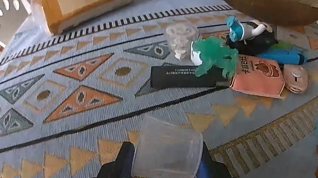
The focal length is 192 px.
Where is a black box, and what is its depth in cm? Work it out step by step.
Position in the image: (180, 76)
Edge pixels: (189, 65), (190, 87)
Size in the image = √((190 − 189)² + (87 − 65)²) = 22 px
Physical size ≈ 2.2 cm
Depth = focal length × physical size / size in the image = 192 × 2.2 / 22 = 19.2 cm
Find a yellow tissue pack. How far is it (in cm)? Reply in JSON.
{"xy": [85, 0], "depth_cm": 28.4}
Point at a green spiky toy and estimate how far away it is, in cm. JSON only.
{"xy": [216, 56], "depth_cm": 17.5}
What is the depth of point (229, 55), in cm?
17.4
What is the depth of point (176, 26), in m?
0.25
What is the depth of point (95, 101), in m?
0.18
